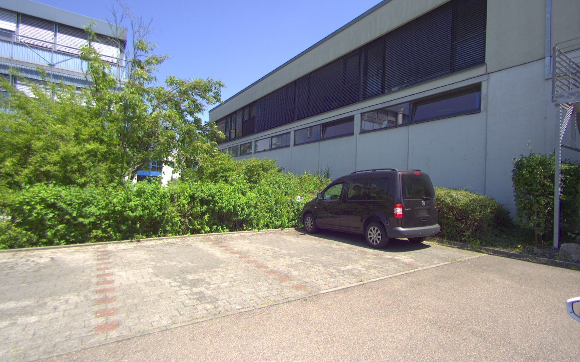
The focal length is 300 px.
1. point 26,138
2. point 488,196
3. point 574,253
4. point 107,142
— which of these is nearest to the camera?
point 574,253

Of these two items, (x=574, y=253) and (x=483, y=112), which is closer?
(x=574, y=253)

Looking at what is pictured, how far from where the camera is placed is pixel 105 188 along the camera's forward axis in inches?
285

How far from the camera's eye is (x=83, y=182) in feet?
24.9

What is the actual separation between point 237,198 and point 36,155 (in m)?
4.86

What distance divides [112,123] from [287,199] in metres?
5.91

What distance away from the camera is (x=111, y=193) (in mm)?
7314

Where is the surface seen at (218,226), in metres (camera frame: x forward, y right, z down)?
(8.91, -2.20, 1.25)

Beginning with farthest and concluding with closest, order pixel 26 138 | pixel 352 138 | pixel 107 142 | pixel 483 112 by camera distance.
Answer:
pixel 352 138 > pixel 483 112 > pixel 107 142 > pixel 26 138

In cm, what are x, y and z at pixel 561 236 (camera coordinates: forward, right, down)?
(698, 633, 122)

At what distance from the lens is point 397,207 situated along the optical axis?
6768mm

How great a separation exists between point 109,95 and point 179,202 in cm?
337

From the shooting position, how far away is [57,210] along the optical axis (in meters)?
6.83

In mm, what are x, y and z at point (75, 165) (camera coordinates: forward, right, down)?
(7466, -5442, -428)

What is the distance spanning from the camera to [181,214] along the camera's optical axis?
27.8 ft

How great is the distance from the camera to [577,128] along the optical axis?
769 centimetres

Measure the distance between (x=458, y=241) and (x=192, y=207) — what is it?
23.2 feet

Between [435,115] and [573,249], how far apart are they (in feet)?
20.8

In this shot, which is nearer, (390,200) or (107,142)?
(390,200)

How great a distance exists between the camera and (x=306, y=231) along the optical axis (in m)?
9.29

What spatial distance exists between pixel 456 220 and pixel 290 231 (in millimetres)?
4567

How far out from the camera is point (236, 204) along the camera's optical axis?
8.96m
